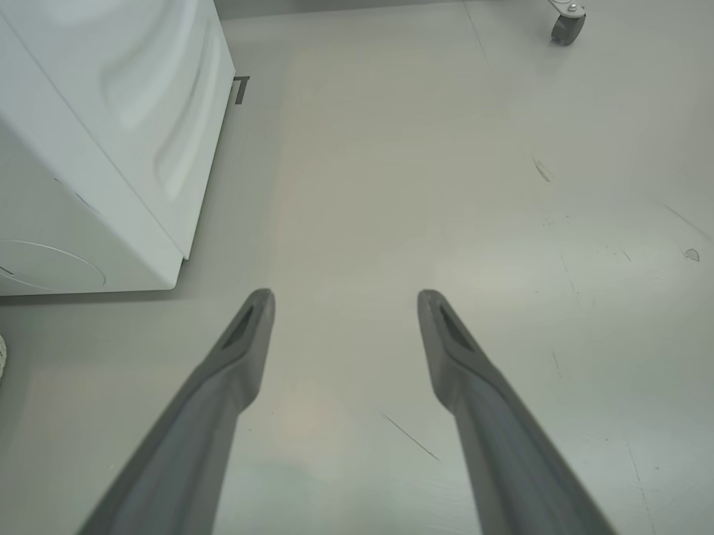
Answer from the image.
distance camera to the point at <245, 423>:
36.4 cm
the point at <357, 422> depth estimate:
36.3 cm
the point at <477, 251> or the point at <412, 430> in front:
The point at <412, 430>
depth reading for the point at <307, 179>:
55.3 cm
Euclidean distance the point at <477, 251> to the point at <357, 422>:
24.9 cm
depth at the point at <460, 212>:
50.0 cm
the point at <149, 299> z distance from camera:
44.0 cm
